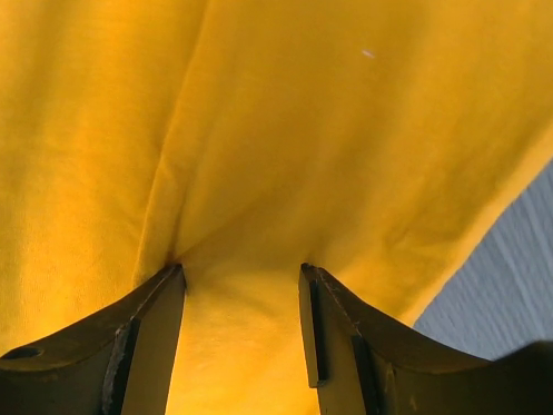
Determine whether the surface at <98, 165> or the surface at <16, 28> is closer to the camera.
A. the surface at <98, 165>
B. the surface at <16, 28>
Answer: B.
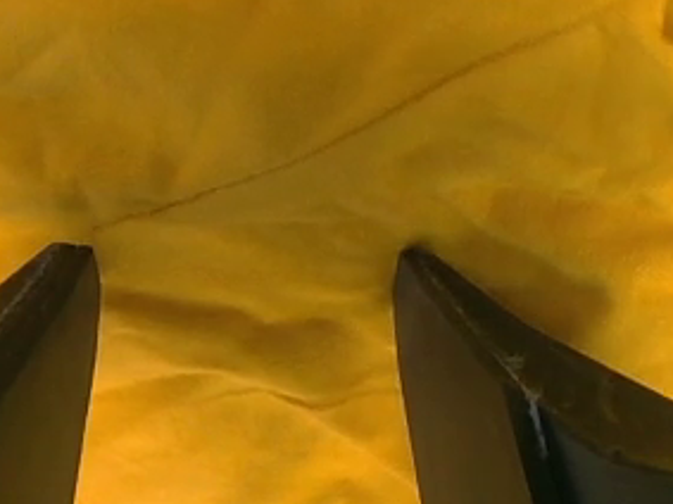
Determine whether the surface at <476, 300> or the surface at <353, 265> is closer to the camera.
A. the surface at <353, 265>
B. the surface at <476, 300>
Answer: B.
